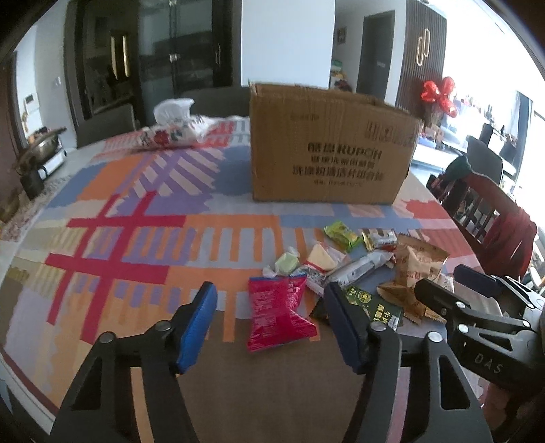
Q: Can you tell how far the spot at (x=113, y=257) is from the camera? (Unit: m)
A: 0.213
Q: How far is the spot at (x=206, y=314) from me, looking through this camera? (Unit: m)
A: 0.092
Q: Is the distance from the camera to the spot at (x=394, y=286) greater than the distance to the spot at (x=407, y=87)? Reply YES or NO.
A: NO.
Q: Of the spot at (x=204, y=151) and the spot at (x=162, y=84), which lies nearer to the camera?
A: spot at (x=204, y=151)
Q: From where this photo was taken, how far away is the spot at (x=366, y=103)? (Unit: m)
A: 0.300
